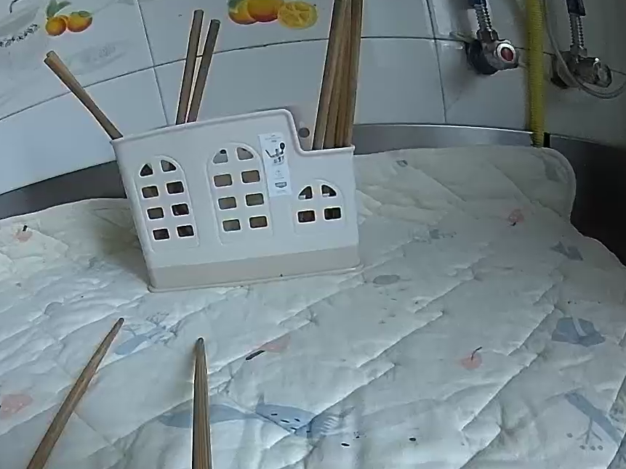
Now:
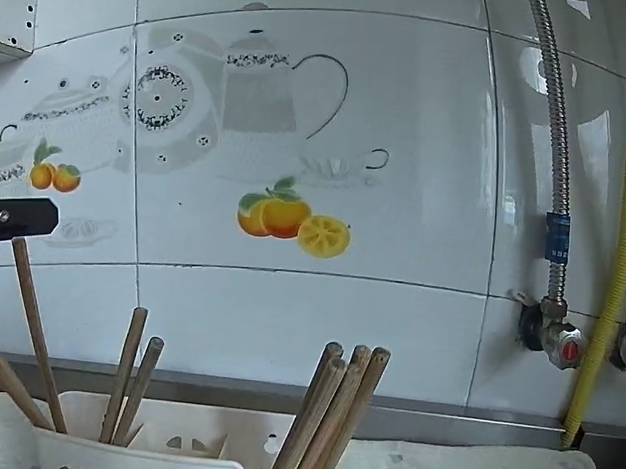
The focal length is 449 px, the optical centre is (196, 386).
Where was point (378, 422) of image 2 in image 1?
[378, 135]
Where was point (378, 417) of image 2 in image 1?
[377, 132]
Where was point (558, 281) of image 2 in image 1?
[484, 16]
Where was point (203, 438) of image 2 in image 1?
hidden
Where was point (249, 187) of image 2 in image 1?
out of view
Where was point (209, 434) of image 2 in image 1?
hidden
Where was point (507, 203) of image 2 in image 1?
out of view
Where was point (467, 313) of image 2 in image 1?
[423, 53]
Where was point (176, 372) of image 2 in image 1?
hidden
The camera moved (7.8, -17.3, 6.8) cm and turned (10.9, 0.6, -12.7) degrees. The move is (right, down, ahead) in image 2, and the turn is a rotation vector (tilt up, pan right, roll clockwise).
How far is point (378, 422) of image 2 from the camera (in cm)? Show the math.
Same point in image 1: (378, 135)
Lens distortion: too large to triangulate
Estimated depth ≈ 38.5 cm
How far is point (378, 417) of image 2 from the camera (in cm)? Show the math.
Same point in image 1: (377, 132)
Lens distortion: too large to triangulate
Estimated depth ≈ 38.5 cm
